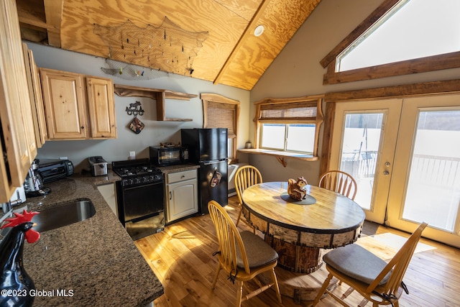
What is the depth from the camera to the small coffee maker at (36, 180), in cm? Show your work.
Edges: (33, 160), (47, 194)
Actual span across the line of sight ≈ 31.5 cm
Apparent span = √((47 - 33)² + (194 - 160)²) = 37 px
Focal length ≈ 190 px
Distance from the camera = focal length · actual span / apparent span = 190 · 31.5 / 37 = 161.8 cm
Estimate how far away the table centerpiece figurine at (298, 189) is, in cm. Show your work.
Edges: (299, 177), (299, 201)
Actual span across the line of sight ≈ 25.1 cm
Apparent span = 201 - 177 = 24 px
Distance from the camera = focal length · actual span / apparent span = 190 · 25.1 / 24 = 198.7 cm
